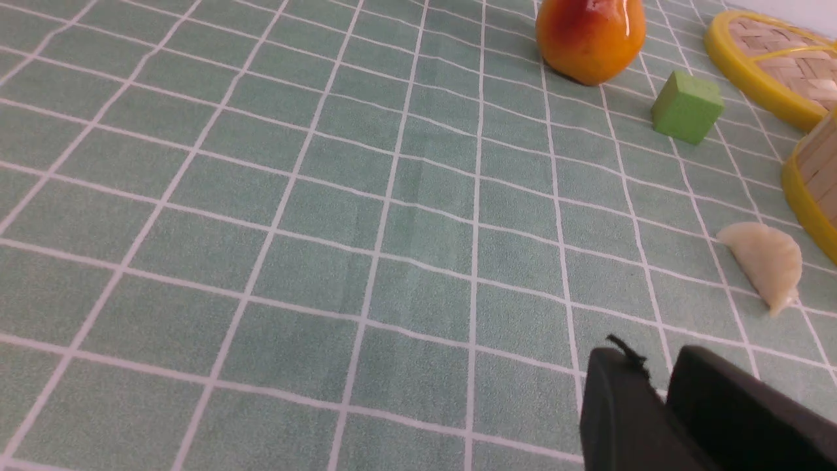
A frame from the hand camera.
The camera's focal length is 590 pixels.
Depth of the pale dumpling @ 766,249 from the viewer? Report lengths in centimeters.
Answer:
33.3 cm.
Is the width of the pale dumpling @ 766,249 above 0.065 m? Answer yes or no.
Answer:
No.
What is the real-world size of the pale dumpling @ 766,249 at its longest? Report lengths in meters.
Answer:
0.051 m.
